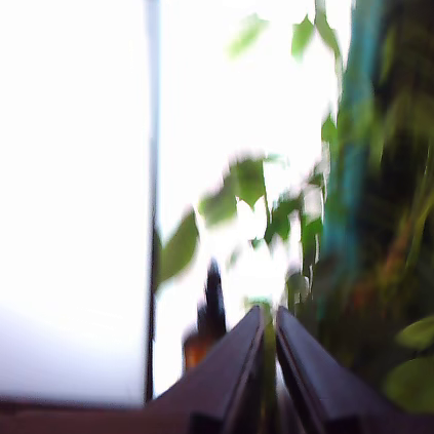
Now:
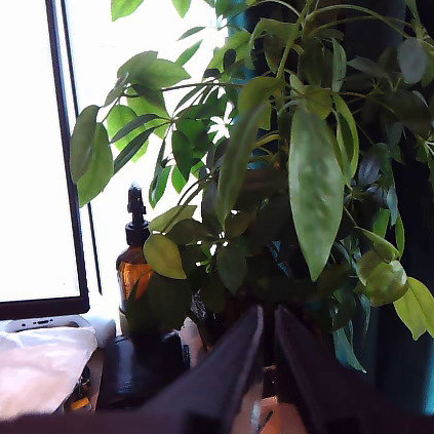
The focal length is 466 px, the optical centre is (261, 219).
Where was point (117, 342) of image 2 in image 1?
hidden
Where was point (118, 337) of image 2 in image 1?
hidden
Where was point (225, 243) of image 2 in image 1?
hidden
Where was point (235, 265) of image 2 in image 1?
hidden
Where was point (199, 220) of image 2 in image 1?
hidden
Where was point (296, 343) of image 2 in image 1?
on the gripper
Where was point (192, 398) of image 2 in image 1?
on the gripper
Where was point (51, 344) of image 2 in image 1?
out of view
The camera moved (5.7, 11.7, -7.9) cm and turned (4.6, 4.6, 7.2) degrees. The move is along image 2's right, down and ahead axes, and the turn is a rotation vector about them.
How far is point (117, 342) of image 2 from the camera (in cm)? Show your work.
Match in image 1: hidden, so can't triangulate
Depth by eye: about 54.0 cm
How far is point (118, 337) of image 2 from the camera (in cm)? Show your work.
Match in image 1: hidden, so can't triangulate
Depth by eye: about 55.1 cm
